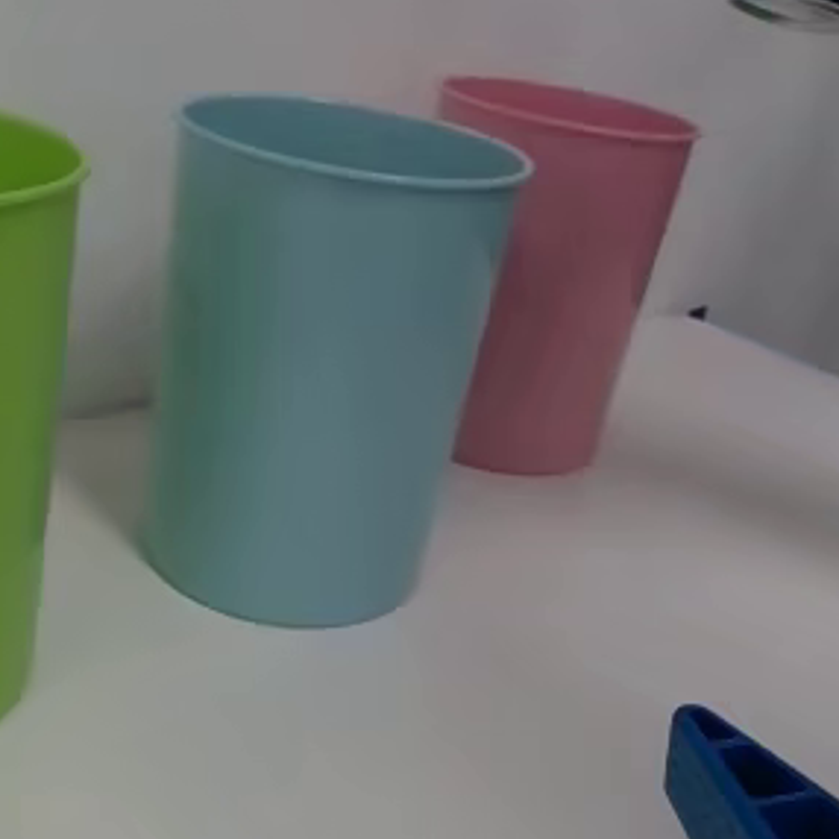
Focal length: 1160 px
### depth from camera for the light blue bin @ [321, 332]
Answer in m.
Roughly 0.456 m from the viewpoint.

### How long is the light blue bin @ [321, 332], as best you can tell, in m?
I'd guess 0.257 m.

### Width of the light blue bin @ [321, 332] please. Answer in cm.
About 13.2 cm, judging by the image.

